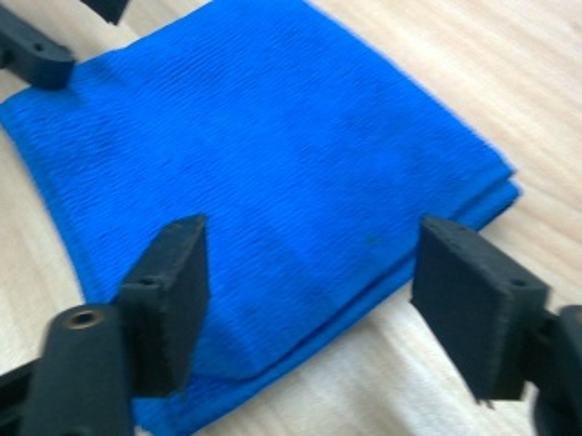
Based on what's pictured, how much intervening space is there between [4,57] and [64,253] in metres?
0.08

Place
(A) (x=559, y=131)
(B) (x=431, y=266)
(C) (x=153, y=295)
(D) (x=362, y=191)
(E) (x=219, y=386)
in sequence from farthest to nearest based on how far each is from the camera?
(A) (x=559, y=131), (D) (x=362, y=191), (E) (x=219, y=386), (B) (x=431, y=266), (C) (x=153, y=295)

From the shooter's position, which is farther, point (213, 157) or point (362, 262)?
point (213, 157)

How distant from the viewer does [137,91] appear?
0.16 m

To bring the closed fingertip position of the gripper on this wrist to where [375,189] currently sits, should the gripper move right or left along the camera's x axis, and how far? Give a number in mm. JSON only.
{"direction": "right", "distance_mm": 25}

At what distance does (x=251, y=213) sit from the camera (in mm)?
142

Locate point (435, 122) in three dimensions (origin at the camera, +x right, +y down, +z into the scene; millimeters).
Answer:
(53, -35, 148)

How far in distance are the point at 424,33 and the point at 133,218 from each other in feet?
0.56

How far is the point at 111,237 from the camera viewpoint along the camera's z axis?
0.14 metres

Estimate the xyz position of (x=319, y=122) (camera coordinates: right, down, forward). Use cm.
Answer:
(1.1, -3.7, 15.6)

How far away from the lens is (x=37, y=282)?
0.14 meters

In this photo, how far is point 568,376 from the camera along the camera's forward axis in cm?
5.7

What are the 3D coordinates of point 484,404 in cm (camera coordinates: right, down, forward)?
(5.9, 5.7, 12.3)

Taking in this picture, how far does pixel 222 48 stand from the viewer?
168mm

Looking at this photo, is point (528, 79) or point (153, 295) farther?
point (528, 79)

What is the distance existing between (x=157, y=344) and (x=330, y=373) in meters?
0.08

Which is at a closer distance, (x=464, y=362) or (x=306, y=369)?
(x=464, y=362)

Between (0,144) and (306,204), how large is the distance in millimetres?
144

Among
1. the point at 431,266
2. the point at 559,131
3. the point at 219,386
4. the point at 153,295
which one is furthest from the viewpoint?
the point at 559,131

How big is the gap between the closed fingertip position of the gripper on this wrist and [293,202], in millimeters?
33

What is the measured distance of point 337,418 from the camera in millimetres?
121

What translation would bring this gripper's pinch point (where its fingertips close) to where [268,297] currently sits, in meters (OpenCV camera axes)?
(-0.012, 0.019, 0.016)

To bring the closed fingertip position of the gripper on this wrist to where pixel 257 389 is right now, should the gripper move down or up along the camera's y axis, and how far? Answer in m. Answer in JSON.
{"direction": "down", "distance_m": 0.046}

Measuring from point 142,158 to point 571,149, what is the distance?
178 mm

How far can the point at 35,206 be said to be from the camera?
0.16m

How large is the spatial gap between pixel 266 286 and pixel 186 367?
57mm

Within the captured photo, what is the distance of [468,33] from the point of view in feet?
0.68
